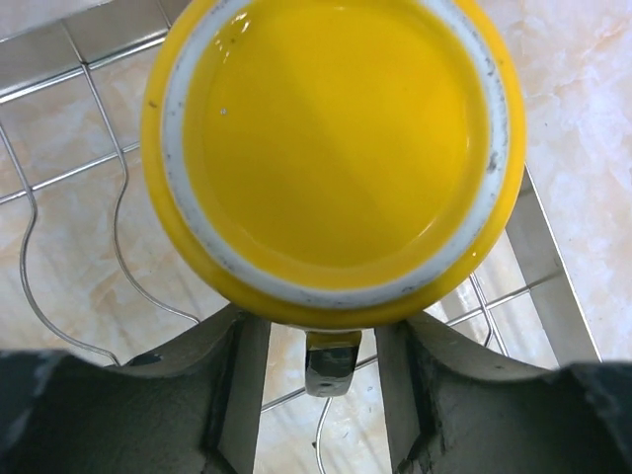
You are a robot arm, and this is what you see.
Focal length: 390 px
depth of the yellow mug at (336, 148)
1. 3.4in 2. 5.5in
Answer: 1. 3.4in
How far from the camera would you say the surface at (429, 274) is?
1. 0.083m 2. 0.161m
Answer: 1. 0.083m
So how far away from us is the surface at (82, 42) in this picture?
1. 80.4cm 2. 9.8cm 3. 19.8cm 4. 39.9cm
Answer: 3. 19.8cm
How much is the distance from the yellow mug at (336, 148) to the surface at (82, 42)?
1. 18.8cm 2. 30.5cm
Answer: 1. 18.8cm
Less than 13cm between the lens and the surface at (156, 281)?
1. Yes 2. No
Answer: 2. No
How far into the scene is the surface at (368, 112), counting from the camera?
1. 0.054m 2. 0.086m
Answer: 2. 0.086m
